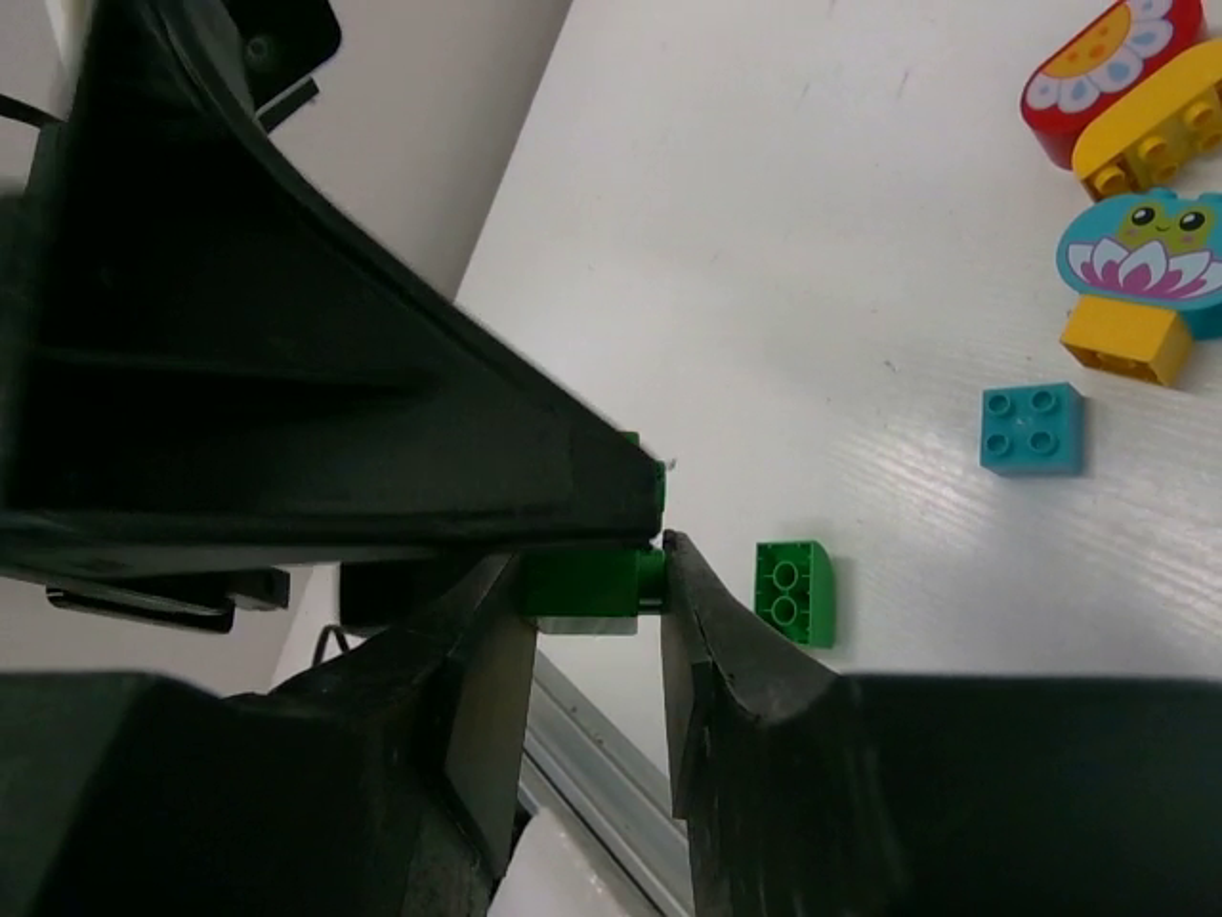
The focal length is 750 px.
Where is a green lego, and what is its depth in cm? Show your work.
Location: (795, 581)
Endpoints: (755, 594), (833, 594)
Apparent span = 833 - 755 = 78 px
True span ≈ 3.6 cm
Distance = focal length · true span / apparent span = 750 · 3.6 / 78 = 34.6 cm
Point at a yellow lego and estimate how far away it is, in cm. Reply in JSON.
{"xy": [1135, 148], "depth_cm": 27.3}
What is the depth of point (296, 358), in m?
0.114
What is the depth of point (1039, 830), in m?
0.030
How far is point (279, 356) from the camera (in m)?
0.114
